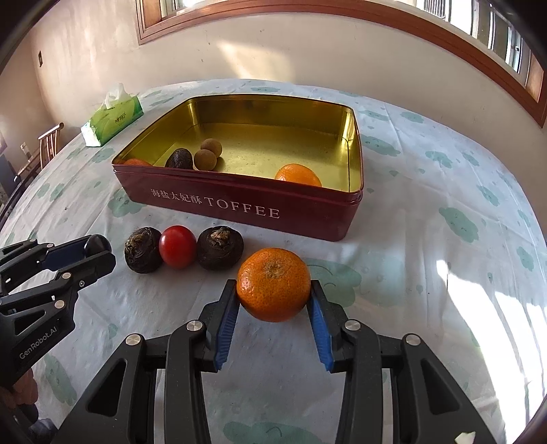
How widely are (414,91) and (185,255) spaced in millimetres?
662

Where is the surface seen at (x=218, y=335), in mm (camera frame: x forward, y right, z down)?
(70, -20, 39)

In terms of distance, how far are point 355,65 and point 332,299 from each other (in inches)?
23.75

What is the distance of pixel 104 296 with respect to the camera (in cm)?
13.2

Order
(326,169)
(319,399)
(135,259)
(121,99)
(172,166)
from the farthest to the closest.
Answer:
(121,99)
(326,169)
(172,166)
(135,259)
(319,399)

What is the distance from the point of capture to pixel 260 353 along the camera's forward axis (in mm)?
115

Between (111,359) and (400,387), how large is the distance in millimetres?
99

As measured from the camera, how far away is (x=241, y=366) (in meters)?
0.11

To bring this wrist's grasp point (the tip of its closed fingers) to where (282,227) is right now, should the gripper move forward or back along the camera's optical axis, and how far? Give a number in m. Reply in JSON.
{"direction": "forward", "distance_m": 0.036}

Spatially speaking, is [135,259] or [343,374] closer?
[343,374]

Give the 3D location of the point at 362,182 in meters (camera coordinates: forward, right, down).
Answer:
(0.130, 0.061, -0.033)

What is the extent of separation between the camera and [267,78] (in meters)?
0.54

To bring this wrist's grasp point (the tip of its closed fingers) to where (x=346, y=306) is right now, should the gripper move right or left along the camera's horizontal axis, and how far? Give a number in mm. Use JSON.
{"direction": "right", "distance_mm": 50}

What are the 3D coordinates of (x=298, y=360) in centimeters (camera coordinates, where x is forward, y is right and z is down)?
(11.2, 1.7, 7.9)

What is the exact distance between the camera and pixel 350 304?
13.2 cm

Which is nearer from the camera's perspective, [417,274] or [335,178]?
[417,274]

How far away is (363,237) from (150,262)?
17.0cm

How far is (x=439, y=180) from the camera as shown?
21.1cm

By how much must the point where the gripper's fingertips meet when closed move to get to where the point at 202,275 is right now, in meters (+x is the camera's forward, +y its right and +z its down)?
(0.018, -0.052, -0.004)

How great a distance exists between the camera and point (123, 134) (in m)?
0.32

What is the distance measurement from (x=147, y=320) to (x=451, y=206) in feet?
1.08

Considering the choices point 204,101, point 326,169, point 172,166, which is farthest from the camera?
point 204,101

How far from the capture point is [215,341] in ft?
0.22

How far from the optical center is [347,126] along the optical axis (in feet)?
0.77

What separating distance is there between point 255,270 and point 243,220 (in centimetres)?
7.4

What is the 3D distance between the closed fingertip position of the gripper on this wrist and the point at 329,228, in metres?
0.06

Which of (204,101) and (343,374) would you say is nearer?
(343,374)
